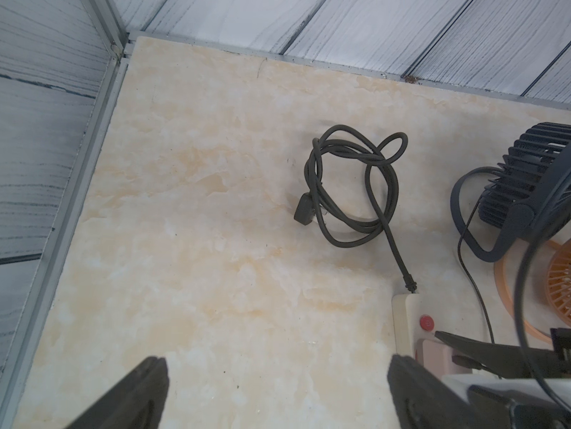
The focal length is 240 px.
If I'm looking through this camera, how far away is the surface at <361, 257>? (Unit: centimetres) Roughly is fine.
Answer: 32 cm
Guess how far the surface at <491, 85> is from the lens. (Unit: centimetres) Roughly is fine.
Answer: 45 cm
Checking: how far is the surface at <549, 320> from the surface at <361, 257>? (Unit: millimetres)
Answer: 264 mm
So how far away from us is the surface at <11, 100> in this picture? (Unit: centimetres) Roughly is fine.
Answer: 24 cm
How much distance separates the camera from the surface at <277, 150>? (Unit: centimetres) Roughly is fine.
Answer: 35 cm
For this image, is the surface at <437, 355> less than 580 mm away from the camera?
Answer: yes
